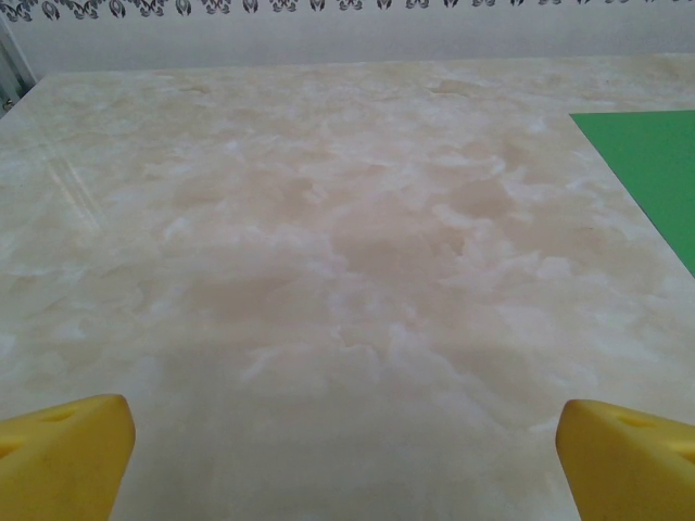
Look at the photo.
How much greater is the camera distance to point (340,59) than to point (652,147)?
Around 0.125 m deeper.
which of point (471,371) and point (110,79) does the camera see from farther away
Point (110,79) is the farther one.
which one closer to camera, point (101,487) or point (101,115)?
Point (101,487) is nearer the lens.
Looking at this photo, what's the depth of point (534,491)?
The depth is 0.146 m.
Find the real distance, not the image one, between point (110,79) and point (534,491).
~0.435 m
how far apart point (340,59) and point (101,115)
About 0.219 m apart.
